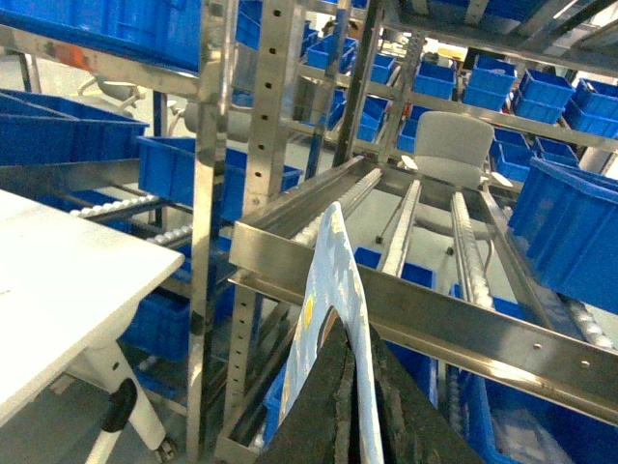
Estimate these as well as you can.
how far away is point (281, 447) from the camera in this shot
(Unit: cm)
6.0 centimeters
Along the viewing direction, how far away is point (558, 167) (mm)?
714 millimeters
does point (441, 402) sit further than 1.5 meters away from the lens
no
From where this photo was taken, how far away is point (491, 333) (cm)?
51.7 centimeters
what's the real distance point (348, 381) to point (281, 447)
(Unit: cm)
1.9 centimeters
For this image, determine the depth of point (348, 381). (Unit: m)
0.075 meters
